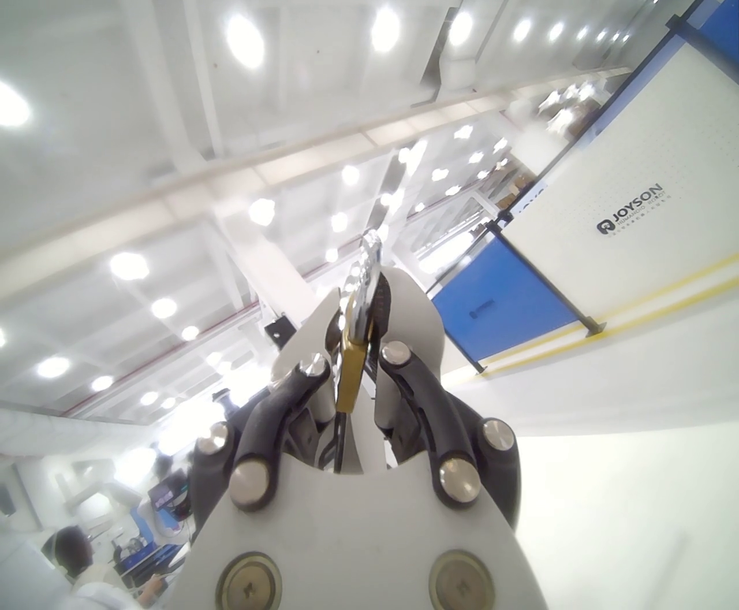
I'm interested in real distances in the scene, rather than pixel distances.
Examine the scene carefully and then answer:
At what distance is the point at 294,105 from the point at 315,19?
0.802 metres

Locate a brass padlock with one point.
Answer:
(349, 369)

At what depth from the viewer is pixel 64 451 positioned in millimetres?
3982

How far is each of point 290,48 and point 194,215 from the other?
72.72 inches

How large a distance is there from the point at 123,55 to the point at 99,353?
3708 mm

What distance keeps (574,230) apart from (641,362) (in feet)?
3.025

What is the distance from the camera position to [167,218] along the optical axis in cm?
240.2

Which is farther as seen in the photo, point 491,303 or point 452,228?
point 452,228

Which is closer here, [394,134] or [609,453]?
[609,453]

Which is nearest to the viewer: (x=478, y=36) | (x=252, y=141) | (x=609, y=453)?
(x=609, y=453)

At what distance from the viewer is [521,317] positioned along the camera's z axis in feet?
8.510

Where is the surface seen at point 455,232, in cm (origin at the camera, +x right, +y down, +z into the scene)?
(228.1, -149.9, 668.8)

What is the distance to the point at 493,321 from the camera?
2.883 meters

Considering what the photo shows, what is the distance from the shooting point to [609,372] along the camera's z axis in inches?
61.20

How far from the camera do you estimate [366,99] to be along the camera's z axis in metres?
3.503

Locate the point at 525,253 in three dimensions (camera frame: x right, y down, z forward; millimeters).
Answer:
(1344, -330, 2219)

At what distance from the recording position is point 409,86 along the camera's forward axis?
3.729m

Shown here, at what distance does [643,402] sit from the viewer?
3.869ft
